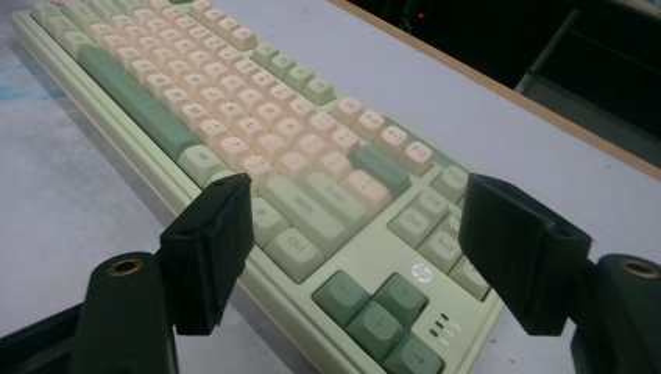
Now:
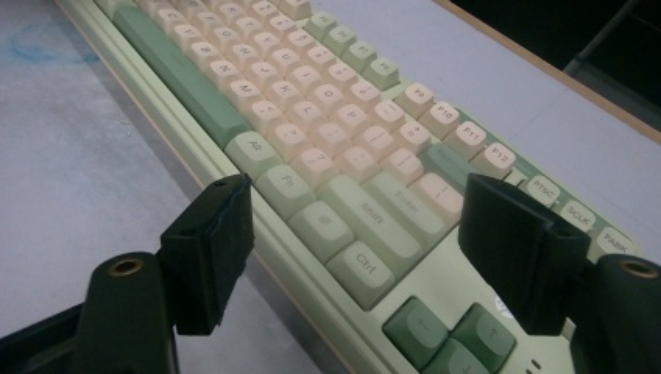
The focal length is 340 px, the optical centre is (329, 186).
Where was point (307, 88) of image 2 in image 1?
[251, 107]
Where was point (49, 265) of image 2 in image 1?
[19, 268]
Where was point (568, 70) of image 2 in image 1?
[523, 83]
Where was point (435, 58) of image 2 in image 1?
[378, 77]
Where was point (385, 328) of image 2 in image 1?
[314, 296]
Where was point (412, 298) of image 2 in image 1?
[338, 271]
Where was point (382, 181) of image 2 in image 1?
[314, 178]
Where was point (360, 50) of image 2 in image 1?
[299, 73]
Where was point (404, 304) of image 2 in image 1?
[331, 277]
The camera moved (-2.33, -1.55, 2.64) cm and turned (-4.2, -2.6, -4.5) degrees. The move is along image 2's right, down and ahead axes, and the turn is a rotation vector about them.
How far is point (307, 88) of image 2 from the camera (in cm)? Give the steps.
Same point in image 1: (251, 107)
Lens distortion: small
Corrected for the turn = (251, 107) rotated by (4.2, 2.6, 4.5) degrees = (273, 76)
Disparity in x = 273 − 307 = -34 px
Pixels from centre = 273 − 329 = -56 px
Depth = (focal length × move right − pixels from centre × move ahead) ÷ disparity = (340 × (-2.33) − (-56) × 2.64) ÷ (-34) = (-792.2 − (-147.84)) ÷ (-34) = -644.36 ÷ (-34) = 19.0 cm
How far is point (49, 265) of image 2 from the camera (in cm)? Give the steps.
Same point in image 1: (19, 268)
Lens distortion: small
Corrected for the turn = (19, 268) rotated by (4.2, 2.6, 4.5) degrees = (45, 217)
Disparity in y = 217 − 265 = -48 px
Pixels from centre = 217 − 186 = 31 px
Depth = (focal length × move down − pixels from centre × move ahead) ÷ disparity = (340 × (-1.55) − 31 × 2.64) ÷ (-48) = (-527 − 81.84) ÷ (-48) = -608.84 ÷ (-48) = 12.7 cm
